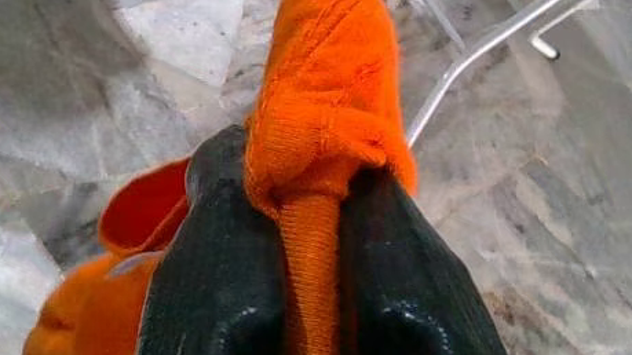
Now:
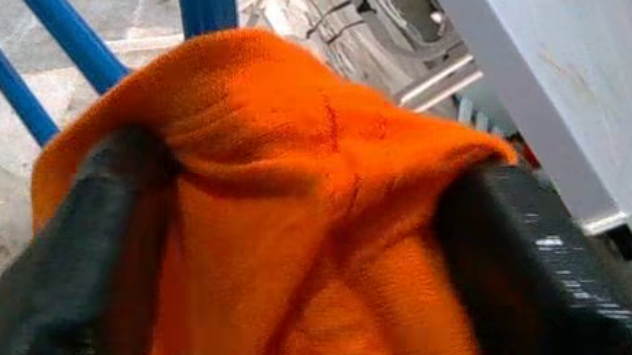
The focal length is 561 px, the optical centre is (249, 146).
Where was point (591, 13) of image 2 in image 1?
out of view
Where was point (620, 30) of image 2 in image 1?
out of view
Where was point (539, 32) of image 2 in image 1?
out of view
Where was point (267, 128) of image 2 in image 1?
moved
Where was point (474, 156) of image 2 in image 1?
on the gripper
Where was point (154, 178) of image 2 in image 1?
on the gripper
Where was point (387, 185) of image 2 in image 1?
moved
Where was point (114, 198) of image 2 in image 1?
on the gripper
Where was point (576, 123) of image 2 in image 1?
out of view
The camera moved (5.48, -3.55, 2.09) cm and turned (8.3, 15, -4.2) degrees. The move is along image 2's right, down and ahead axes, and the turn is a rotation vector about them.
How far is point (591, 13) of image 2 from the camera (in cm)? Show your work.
Match in image 1: out of view, so can't triangulate
Estimated depth: about 74.2 cm
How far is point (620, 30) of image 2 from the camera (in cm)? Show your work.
Match in image 1: out of view, so can't triangulate
Estimated depth: about 80.0 cm
